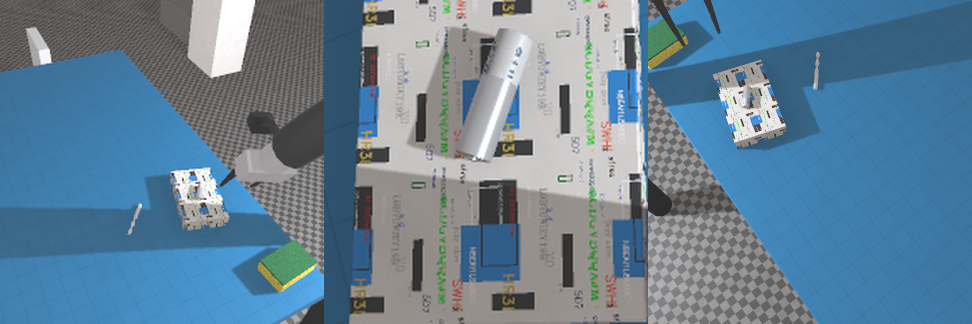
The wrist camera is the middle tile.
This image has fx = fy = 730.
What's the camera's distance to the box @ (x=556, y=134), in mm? Approximately 279mm.
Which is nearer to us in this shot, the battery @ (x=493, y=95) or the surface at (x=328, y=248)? The battery @ (x=493, y=95).
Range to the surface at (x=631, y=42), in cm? Approximately 27.8cm.
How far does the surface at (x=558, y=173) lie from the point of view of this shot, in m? Approximately 0.276m.
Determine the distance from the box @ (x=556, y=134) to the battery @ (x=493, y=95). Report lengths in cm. Approximately 2.8cm.
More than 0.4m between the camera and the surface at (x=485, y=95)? No.
